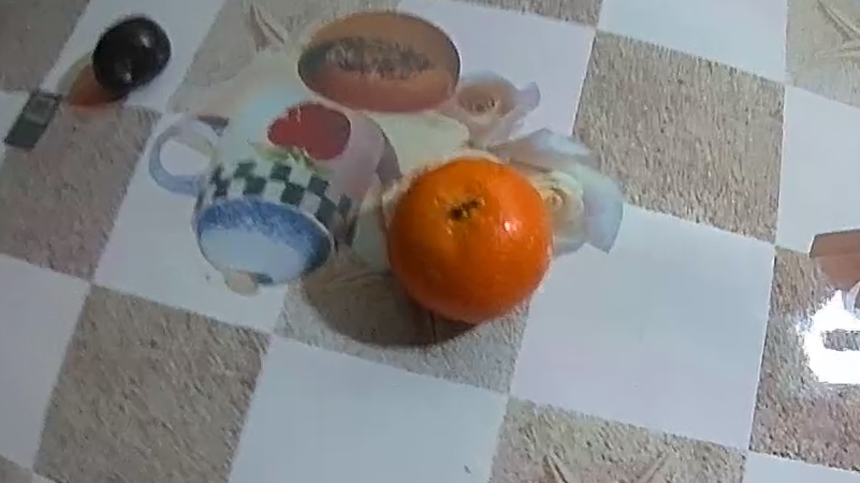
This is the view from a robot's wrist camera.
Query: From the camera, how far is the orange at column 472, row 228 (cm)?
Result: 14.7
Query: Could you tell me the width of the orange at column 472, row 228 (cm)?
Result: 3.8
